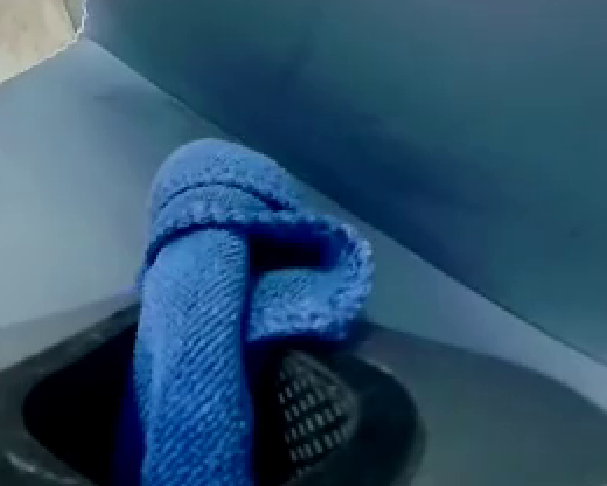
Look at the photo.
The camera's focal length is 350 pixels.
**Say how far the surface at (33,101) is from the surface at (365,276).
A) 94 centimeters B) 43 centimeters C) 20 centimeters D) 205 centimeters**
C

**what depth is the surface at (290,307) at
A) 28 centimeters B) 16 centimeters C) 51 centimeters D) 9 centimeters**
D

**Estimate depth: the surface at (197,99).
A) 17 centimeters B) 9 centimeters C) 33 centimeters D) 4 centimeters**
A

**checking depth order, the surface at (33,101) or the surface at (365,276) nearer the camera?
A) the surface at (365,276) B) the surface at (33,101)**
A

**I'd like to know which is nearer the camera: the surface at (278,300) or the surface at (292,150).
A) the surface at (278,300) B) the surface at (292,150)**
A

**What distance separates the surface at (243,99) from the camera?
A) 15 centimeters B) 3 centimeters C) 33 centimeters D) 7 centimeters**
A

**The surface at (243,99) is how far from the surface at (197,99)?
A) 10 centimeters B) 7 centimeters C) 5 centimeters D) 3 centimeters**
D

